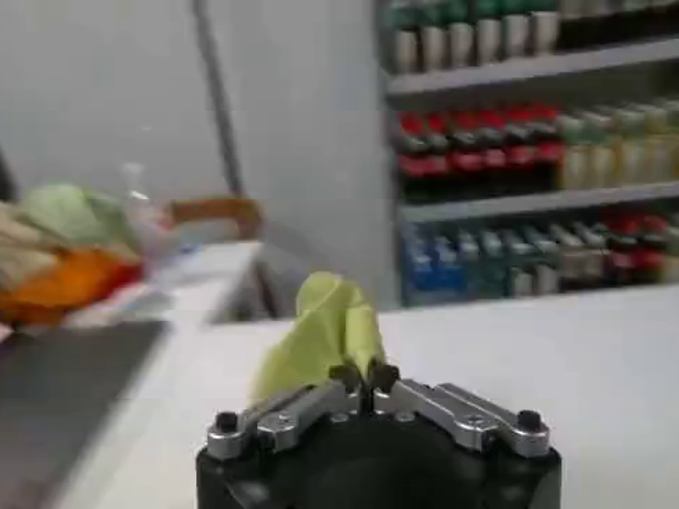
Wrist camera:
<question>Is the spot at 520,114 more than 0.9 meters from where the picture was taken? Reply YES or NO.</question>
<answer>YES</answer>
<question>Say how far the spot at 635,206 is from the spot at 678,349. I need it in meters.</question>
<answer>1.14 meters</answer>
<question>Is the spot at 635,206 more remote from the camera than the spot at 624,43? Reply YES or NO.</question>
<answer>YES</answer>
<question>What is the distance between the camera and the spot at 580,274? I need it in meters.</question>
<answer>1.37 meters</answer>
